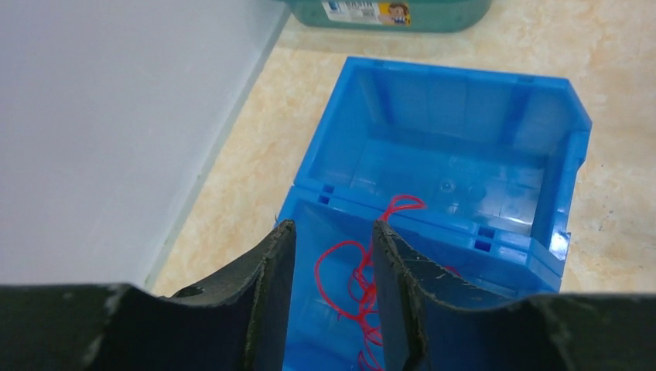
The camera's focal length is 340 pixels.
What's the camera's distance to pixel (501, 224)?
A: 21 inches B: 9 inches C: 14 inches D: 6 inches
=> C
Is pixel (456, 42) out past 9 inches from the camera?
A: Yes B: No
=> A
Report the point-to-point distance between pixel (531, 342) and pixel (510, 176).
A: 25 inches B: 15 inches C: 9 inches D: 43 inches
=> B
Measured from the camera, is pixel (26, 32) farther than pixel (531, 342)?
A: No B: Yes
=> B
